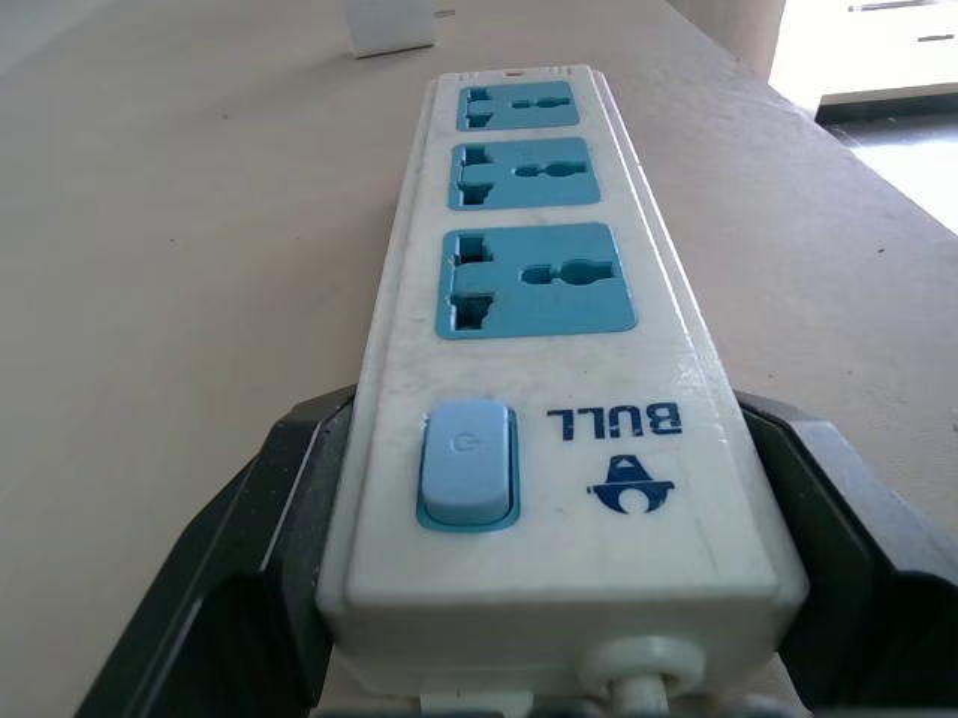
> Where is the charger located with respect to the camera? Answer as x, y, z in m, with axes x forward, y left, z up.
(0.303, 0.047, 0.174)
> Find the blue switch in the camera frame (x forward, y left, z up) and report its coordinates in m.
(0.074, 0.001, -0.013)
